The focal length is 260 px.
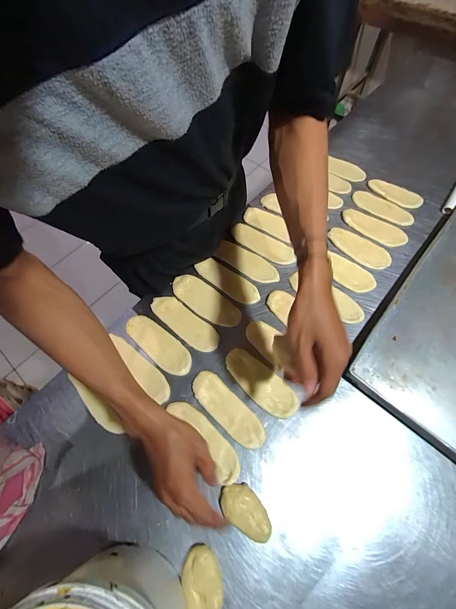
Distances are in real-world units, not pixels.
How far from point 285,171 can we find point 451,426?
512 mm

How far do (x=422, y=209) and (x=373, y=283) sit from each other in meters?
0.291

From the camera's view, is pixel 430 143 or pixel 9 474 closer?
pixel 9 474

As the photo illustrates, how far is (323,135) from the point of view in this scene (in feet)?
1.083

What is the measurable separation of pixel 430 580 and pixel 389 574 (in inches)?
2.30

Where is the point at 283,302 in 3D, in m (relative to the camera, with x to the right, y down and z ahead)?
(0.120, -0.004, 0.558)

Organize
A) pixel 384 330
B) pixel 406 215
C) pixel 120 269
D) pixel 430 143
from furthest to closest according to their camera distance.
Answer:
pixel 430 143 > pixel 406 215 > pixel 384 330 > pixel 120 269

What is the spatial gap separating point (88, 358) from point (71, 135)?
0.245 m

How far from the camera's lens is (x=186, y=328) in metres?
0.538

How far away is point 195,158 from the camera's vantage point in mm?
298

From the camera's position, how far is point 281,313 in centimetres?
54.9

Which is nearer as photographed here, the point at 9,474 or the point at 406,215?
the point at 9,474

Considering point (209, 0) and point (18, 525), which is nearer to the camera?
point (209, 0)

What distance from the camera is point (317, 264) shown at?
307mm

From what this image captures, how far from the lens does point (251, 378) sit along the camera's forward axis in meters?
0.489

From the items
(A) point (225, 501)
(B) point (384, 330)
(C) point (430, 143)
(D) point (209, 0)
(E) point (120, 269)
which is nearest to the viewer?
(D) point (209, 0)

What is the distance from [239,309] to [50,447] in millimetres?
419

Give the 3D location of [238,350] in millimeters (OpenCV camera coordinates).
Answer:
(21, 90, 512)

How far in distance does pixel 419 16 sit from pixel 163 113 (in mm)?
2259

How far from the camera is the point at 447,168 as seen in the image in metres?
0.743

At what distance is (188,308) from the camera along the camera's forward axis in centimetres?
55.9

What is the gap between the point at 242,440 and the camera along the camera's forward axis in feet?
1.468

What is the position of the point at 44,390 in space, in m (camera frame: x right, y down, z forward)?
(-0.352, 0.165, 0.497)
